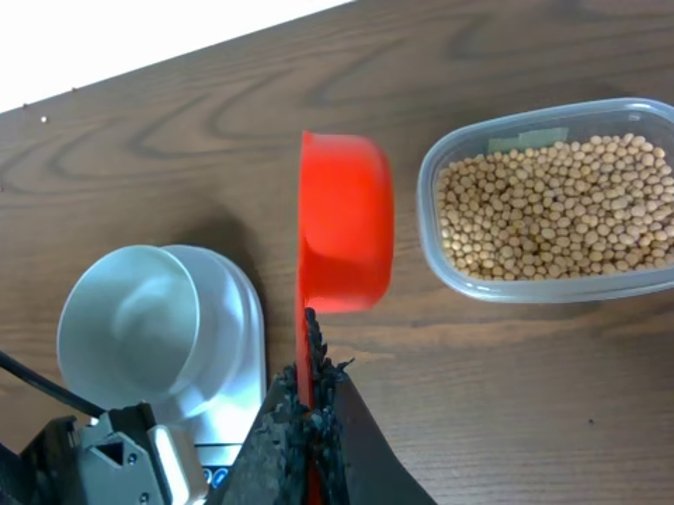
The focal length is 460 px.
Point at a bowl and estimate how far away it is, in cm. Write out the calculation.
Pixel: (617, 117)
Endpoints: (559, 107), (587, 299)
Size in pixels = √((587 - 559)² + (299 - 107)²) = 194 px
Real size ≈ 12.0 cm
Depth = focal length × real size / size in pixels = 460 × 12.0 / 194 = 28.5 cm
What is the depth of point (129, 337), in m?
0.375
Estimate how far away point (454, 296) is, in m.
0.339
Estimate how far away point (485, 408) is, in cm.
31.0
